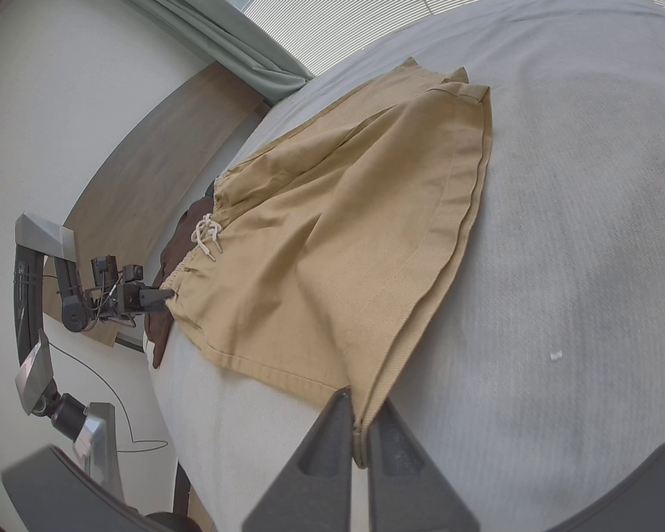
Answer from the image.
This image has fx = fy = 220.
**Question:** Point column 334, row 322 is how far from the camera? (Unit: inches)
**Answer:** The depth is 4.3 in.

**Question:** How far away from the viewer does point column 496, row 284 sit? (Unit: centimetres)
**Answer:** 8.3 cm from the camera.

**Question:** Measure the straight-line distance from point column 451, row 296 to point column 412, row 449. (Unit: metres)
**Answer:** Best guess: 0.067 m.

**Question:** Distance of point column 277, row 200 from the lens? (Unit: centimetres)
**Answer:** 24.5 cm.

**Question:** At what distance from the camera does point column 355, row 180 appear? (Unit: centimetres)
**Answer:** Looks like 14.0 cm.

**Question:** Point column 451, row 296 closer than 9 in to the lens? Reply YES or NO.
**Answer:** YES

